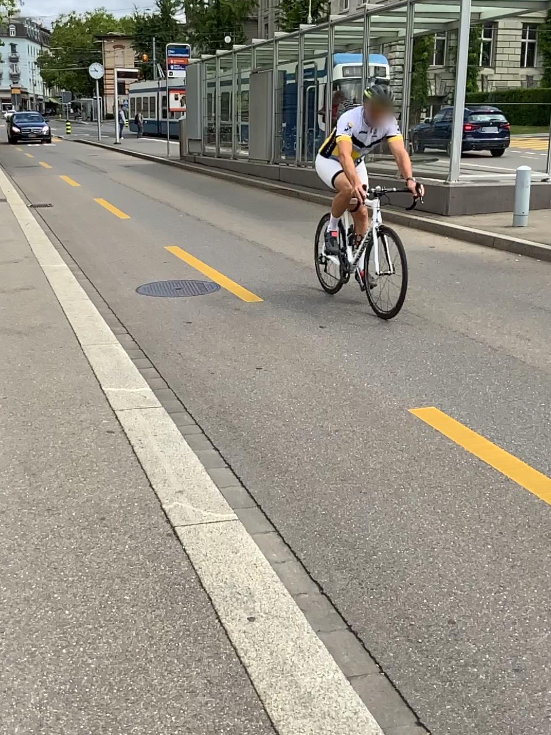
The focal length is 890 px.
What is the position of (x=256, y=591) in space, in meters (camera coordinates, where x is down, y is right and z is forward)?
(0.68, -0.06, 2.73)

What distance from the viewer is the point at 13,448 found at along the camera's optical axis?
12.2 ft

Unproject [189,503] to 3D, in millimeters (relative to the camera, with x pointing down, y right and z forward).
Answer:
(504, -321, 3287)

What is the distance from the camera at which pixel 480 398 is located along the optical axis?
188 inches

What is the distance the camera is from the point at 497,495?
141 inches

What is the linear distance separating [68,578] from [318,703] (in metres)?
0.91

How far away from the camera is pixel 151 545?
2964 millimetres

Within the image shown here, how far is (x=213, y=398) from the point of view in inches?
186

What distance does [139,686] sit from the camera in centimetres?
222

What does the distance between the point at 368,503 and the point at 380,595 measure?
0.69m

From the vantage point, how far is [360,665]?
2.53 m

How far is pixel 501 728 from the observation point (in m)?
2.28

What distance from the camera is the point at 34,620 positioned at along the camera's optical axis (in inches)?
97.5

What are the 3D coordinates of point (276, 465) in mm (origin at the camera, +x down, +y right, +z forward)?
(434, 4, 3923)
